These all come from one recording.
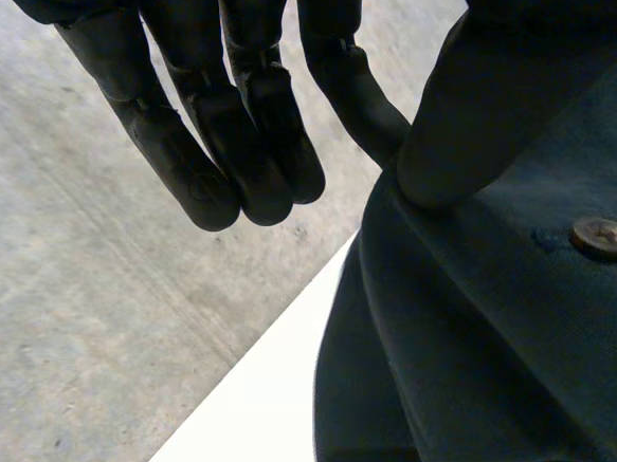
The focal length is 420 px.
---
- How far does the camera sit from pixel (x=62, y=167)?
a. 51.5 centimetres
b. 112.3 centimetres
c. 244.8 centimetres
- a.
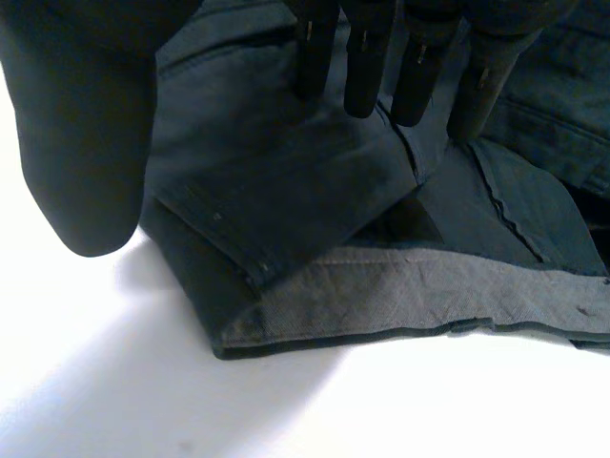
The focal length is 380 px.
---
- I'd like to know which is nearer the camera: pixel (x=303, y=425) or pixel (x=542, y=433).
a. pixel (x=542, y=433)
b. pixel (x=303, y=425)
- b.
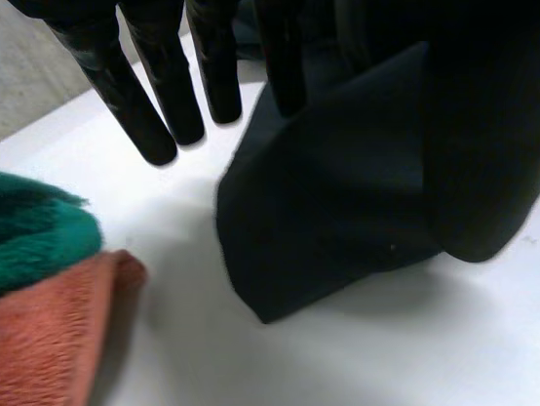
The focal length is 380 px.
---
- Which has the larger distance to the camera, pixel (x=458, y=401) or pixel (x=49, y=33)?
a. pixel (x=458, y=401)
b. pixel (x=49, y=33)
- b.
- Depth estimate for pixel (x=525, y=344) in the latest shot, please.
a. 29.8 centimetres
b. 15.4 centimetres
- b.
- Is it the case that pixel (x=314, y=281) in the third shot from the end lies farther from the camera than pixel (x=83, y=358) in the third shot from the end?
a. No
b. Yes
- b.
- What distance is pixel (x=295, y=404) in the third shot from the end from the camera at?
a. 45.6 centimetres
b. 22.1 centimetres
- a.
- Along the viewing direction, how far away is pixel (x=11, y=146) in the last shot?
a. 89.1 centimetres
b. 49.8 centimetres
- b.
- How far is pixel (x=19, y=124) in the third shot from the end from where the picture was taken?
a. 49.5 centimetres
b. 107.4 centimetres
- a.
